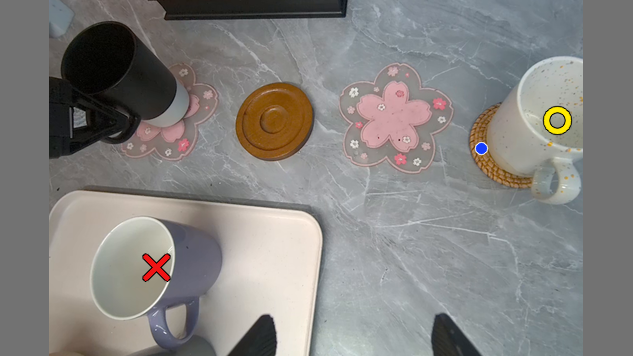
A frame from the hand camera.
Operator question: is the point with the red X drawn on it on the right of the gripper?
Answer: no
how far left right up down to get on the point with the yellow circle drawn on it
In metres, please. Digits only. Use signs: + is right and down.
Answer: (0.239, -0.005)
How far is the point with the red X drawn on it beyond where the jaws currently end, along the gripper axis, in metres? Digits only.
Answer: 0.174
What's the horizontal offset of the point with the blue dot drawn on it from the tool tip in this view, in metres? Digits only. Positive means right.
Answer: 0.165
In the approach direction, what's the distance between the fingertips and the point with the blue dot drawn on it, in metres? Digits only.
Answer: 0.248
